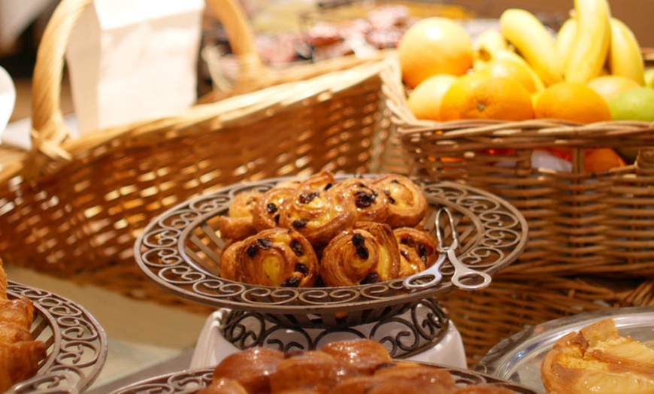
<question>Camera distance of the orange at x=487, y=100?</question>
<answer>104.3 centimetres</answer>
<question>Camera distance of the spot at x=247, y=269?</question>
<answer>79.9 centimetres</answer>
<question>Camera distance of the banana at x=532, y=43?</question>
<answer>128.4 centimetres</answer>
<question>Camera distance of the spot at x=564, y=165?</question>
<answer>102.8 centimetres</answer>
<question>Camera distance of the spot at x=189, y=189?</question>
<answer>123.6 centimetres</answer>
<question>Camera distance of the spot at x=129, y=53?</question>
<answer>145.4 centimetres</answer>
